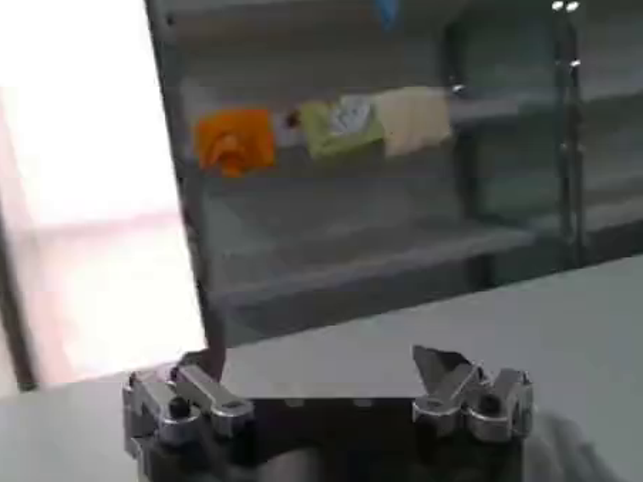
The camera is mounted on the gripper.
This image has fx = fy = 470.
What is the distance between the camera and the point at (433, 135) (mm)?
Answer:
1216 millimeters
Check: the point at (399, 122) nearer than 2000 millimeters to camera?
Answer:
Yes
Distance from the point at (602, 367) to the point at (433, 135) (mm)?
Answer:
856 millimeters
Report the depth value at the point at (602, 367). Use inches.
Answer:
17.8 inches
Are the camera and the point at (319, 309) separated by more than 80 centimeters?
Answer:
Yes
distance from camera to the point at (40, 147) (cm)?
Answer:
152.4 centimeters
